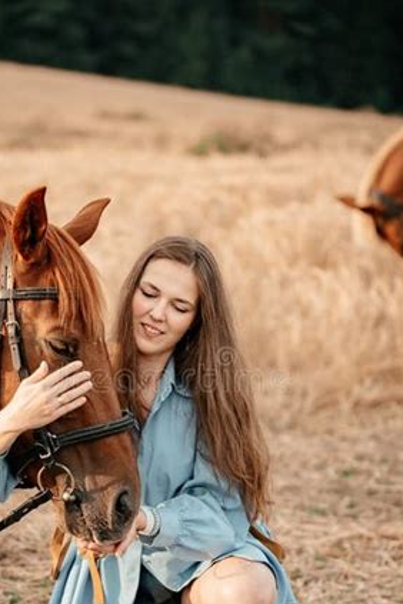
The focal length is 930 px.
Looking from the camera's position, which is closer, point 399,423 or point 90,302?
point 90,302

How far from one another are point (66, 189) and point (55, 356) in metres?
8.92

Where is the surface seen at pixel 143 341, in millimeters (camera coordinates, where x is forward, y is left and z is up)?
(2521, 157, -108)

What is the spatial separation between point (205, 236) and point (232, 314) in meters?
6.18

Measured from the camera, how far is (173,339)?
254 cm

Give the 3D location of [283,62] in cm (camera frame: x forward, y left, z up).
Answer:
(3892, -333, 974)

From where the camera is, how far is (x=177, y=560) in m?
2.38

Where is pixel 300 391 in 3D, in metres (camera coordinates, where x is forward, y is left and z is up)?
(5.90, -0.63, -0.57)

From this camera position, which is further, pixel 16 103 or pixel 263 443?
pixel 16 103

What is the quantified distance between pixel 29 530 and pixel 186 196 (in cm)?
671

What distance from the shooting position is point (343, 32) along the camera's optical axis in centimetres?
3957

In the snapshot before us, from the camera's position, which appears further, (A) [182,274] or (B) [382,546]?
(B) [382,546]

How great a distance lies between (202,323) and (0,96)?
19454 millimetres

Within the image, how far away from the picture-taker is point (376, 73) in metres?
38.0

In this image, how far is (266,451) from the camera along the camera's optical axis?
2.53m

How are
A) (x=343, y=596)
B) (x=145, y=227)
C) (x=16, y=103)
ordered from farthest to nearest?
(x=16, y=103), (x=145, y=227), (x=343, y=596)

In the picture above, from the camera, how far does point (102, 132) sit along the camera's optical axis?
18.6m

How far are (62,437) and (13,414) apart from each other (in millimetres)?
128

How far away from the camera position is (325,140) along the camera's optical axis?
59.2ft

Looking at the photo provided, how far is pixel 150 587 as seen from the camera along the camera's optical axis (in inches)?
96.8

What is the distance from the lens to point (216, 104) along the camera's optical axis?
2556 centimetres

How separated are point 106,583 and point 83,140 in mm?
15715

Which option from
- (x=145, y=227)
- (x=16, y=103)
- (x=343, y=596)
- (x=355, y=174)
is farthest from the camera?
(x=16, y=103)
